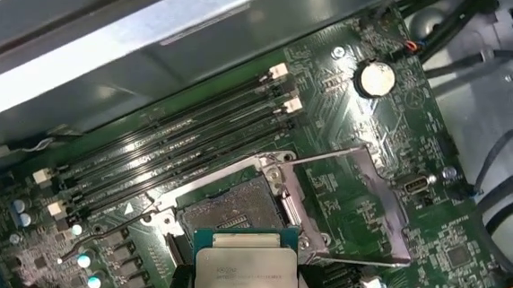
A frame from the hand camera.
- Turning the picture a quarter turn clockwise, is the cpu then below or above the round battery at (375,76)?
(A) above (B) below
- (A) above
- Would the round battery at (375,76) mostly fit inside a crop of the image's right half?
(A) yes (B) no
- (A) yes
